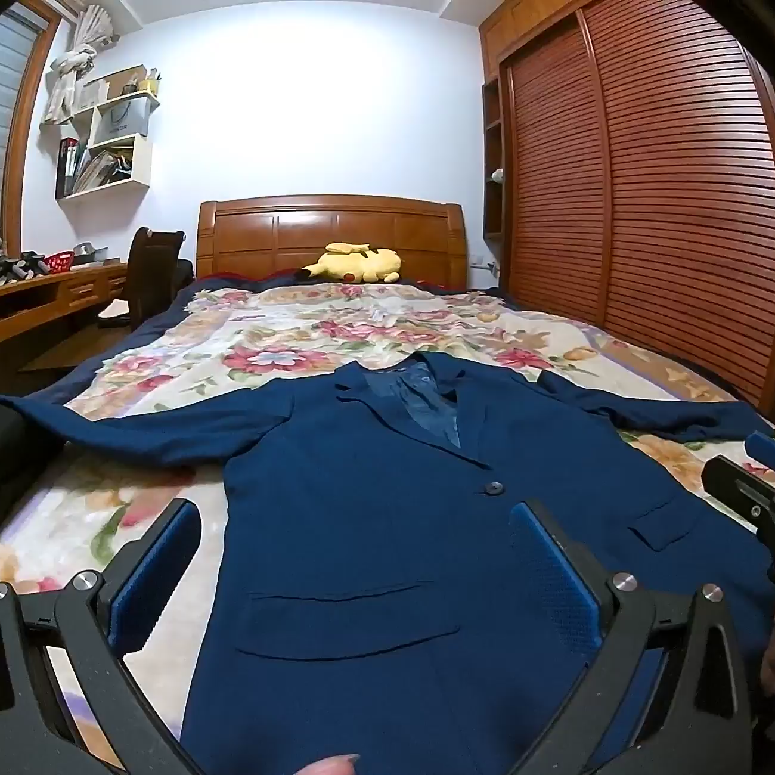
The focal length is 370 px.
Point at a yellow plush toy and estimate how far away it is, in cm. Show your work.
Location: (356, 262)
Edge pixels: (316, 261), (401, 265)
Apparent size = √((401 − 316)² + (265 − 261)²) = 85 px
Actual size ≈ 38.0 cm
Depth = focal length × actual size / apparent size = 370 × 38.0 / 85 = 165.4 cm
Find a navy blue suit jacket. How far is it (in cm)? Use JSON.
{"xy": [393, 507], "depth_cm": 28.7}
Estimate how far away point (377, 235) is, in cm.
172.0
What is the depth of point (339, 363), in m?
0.680
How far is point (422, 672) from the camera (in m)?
0.152
